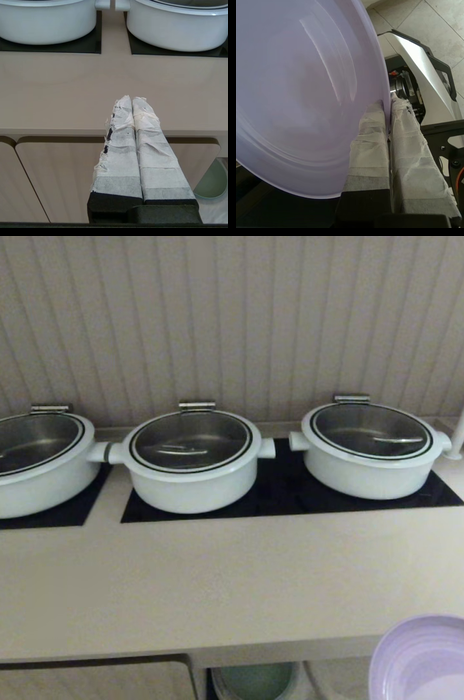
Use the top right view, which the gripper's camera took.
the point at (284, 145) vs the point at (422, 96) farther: The point at (422, 96)
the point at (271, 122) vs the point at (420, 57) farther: The point at (420, 57)
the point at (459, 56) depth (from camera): 102 centimetres
